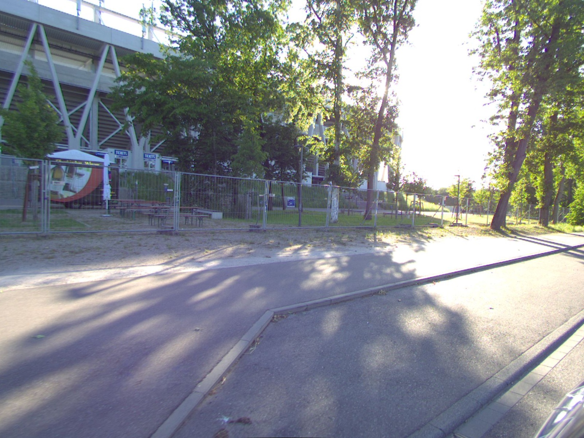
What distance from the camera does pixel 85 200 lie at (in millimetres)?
22559

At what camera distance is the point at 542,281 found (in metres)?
7.79

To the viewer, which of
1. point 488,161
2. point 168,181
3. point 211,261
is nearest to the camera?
point 211,261

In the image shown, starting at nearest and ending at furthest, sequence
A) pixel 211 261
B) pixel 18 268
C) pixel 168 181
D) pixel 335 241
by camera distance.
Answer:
pixel 18 268, pixel 211 261, pixel 335 241, pixel 168 181

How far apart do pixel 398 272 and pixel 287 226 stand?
9887 millimetres

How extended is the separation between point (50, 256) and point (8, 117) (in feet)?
28.2

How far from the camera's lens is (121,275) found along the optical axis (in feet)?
19.5

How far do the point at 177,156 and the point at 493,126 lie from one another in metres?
21.3

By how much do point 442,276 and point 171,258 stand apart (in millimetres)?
5687

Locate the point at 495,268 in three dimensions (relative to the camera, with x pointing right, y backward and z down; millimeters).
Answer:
(4972, -8935, 1166)

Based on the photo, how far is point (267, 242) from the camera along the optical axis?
10.7 metres

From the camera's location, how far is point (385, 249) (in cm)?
1087

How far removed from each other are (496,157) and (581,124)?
7.48 m

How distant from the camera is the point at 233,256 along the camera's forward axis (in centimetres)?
820

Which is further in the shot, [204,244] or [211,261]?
[204,244]

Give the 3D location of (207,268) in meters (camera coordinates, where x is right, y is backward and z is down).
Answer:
(-1.63, -6.94, 0.91)

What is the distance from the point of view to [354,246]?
11.0 metres

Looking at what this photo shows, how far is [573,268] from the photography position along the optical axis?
9791mm

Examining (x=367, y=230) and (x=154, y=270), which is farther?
(x=367, y=230)

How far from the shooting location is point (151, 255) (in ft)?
25.6

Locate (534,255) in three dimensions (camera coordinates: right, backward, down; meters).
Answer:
(7.77, -11.73, 1.12)

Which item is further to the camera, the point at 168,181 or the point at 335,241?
the point at 168,181

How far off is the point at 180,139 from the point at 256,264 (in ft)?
65.2
